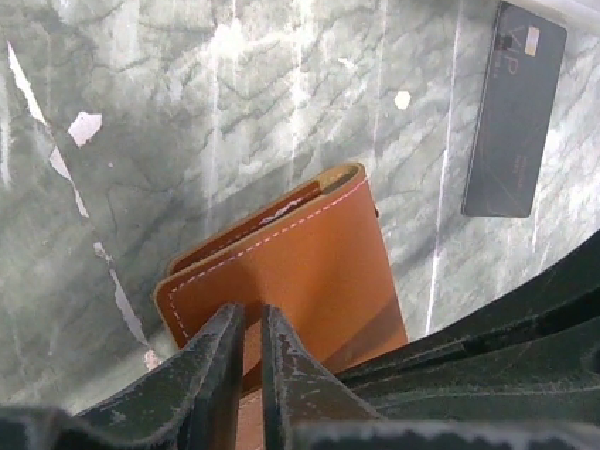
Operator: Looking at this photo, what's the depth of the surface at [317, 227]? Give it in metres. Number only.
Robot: 0.160
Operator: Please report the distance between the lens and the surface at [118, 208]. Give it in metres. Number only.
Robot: 0.141
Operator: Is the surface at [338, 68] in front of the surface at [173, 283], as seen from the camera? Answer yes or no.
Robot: no
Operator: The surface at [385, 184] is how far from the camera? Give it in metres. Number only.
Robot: 0.202
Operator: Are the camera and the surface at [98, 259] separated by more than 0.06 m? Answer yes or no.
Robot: yes
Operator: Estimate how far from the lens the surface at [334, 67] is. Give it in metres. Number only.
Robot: 0.177
